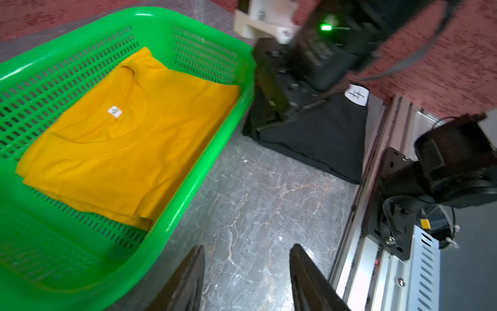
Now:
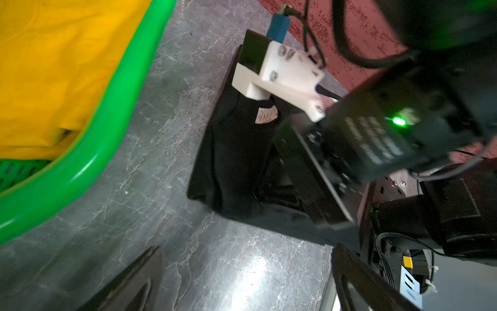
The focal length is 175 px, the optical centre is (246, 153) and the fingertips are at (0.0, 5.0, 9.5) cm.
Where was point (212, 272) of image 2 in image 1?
[251, 231]
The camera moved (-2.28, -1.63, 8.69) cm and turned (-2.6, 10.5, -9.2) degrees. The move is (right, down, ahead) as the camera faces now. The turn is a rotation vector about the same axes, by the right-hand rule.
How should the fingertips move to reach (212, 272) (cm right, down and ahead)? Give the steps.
Same point in image 1: (251, 231)
Lens distortion: small
Without the rotation = (251, 231) rotated by (2.6, -10.5, 9.2) degrees = (207, 220)
Shift in y = 220 - 272 = -52 px
Pixels from centre = 220 - 153 = 67 px
Depth = (focal length * move down - pixels from centre * move ahead) / shift = (175 * (-1.63) - 67 * 8.69) / (-52) = (-285.25 - 582.23) / (-52) = -867.48 / (-52) = 16.7 cm
Right of the camera ≈ -3.3 cm
Down from the camera ≈ 10.7 cm
Offset = (right, down, depth) - fingertips = (-3.3, 10.7, 16.7) - (0.0, 5.0, 9.5) = (-3.3, 5.7, 7.2) cm
If I closed now, would that point be between the fingertips? no
